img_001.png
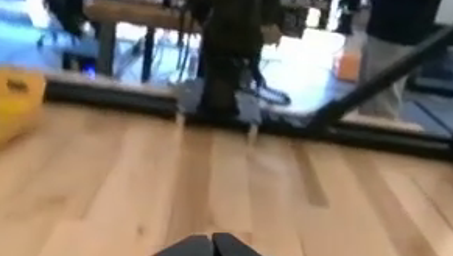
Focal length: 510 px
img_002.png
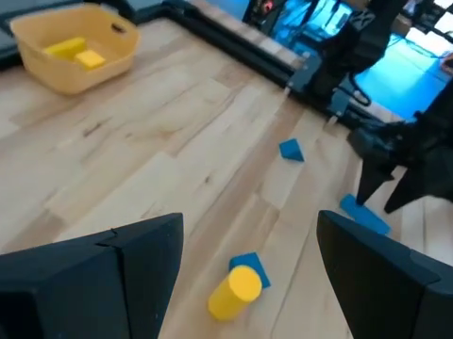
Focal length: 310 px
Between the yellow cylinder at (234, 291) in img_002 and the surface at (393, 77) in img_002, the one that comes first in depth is the yellow cylinder at (234, 291) in img_002.
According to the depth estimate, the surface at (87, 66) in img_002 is 16.1in from the camera.
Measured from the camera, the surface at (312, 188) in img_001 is 23.7in away.
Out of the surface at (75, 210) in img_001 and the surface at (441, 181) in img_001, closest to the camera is the surface at (75, 210) in img_001.
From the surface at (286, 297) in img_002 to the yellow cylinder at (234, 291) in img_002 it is 4.1in.
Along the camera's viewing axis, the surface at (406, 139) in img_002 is 15.9in out.
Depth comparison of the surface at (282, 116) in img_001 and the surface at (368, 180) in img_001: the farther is the surface at (282, 116) in img_001.
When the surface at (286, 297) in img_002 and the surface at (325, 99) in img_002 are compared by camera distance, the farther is the surface at (325, 99) in img_002.
